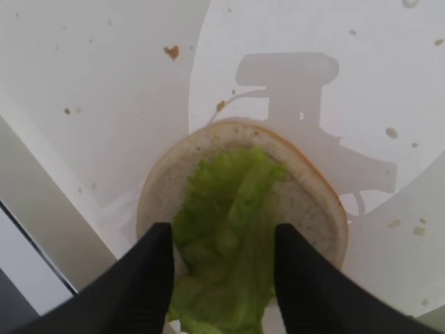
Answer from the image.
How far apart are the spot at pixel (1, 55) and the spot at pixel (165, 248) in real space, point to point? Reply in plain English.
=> About 12 cm.
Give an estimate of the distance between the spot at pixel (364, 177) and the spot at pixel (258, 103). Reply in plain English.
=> About 5 cm.
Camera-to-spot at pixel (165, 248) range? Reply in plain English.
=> About 10 cm from the camera.
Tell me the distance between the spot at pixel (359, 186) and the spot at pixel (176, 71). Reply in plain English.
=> approx 9 cm
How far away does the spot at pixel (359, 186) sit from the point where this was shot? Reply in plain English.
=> About 14 cm.
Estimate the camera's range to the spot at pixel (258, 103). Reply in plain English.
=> Maybe 14 cm.
